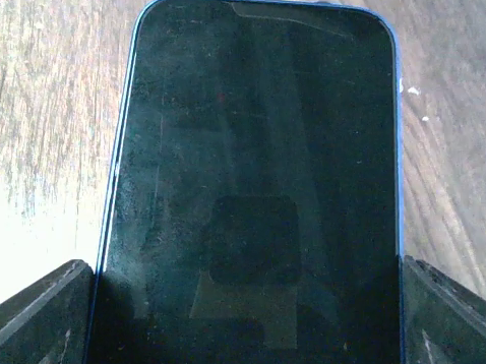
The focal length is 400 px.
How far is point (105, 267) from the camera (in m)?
0.088
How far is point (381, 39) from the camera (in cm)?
10.5
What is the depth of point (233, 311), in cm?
8.6
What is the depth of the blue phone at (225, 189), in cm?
9.5
